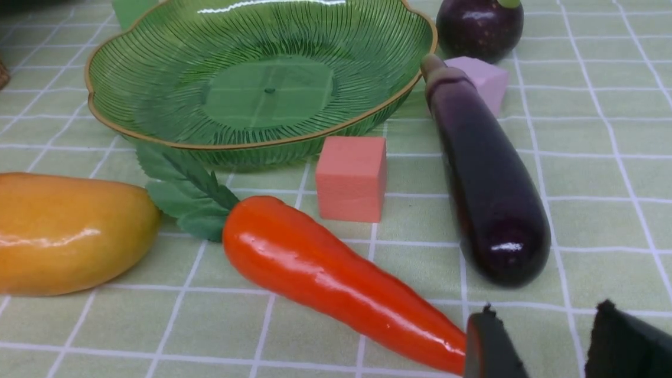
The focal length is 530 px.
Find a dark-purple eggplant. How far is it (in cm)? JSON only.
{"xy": [501, 217], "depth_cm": 24.7}
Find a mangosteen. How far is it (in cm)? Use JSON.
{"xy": [480, 24], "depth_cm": 38.2}
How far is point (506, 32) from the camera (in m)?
0.386
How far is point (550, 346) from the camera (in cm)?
24.0
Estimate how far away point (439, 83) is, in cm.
32.3
